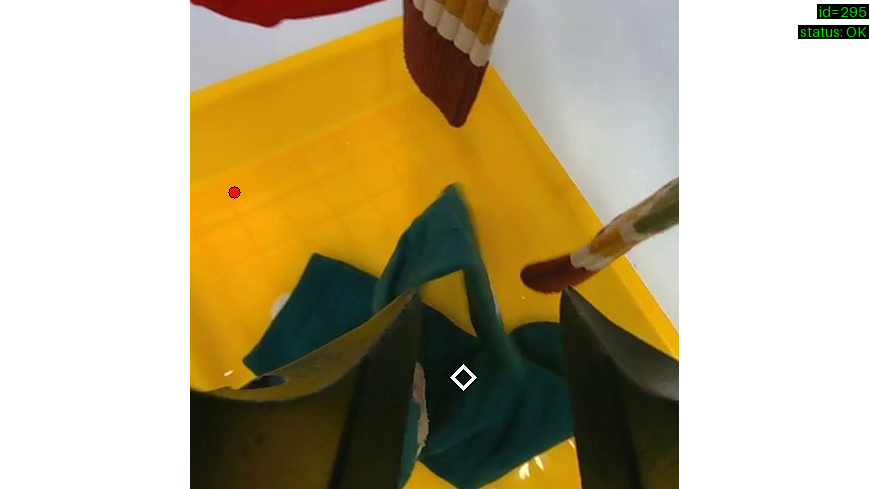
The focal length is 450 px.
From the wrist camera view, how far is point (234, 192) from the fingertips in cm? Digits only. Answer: 21.5
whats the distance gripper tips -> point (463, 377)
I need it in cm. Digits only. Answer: 13.1
